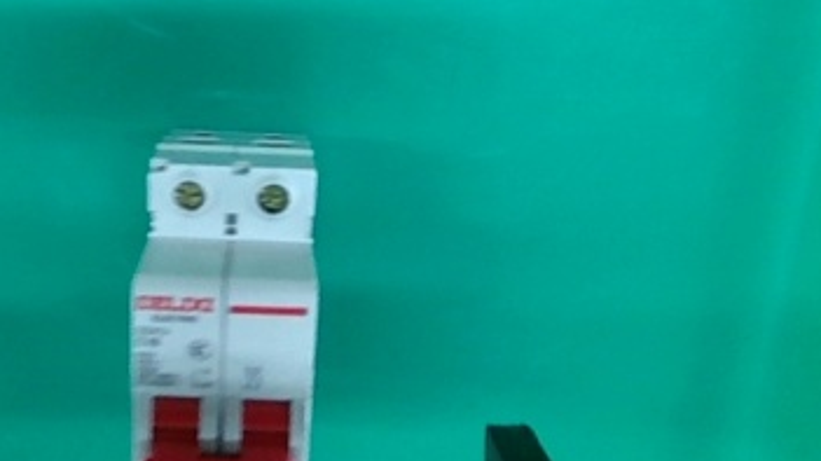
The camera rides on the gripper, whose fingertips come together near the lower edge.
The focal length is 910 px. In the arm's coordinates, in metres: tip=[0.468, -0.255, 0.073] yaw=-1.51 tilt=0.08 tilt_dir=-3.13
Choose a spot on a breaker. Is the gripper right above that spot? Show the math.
Breaker: pixel (225, 312)
Spot straight below the gripper: (226, 405)
Gap right in the picture: about 0.000 m
Gap up in the picture: about 0.018 m
Picture right, in the arm's axes = (cos(yaw), sin(yaw)) = (cos(-1.51), sin(-1.51)) = (0.061, -0.998)
Picture up, in the arm's axes = (-sin(yaw), cos(yaw)) = (0.998, 0.061)
Move = gap right * picture right + gap up * picture up = 0.000 * (0.061, -0.998) + 0.018 * (0.998, 0.061) = (0.018, 0.001) m
Target = tip + move = (0.468, -0.255) + (0.018, 0.001) = (0.486, -0.254) m
Length of the move = sqrt(0.018^2 + 0.001^2) = 0.018 m
Lined up (within 0.02 m)? 0.018 < 0.02, so yes
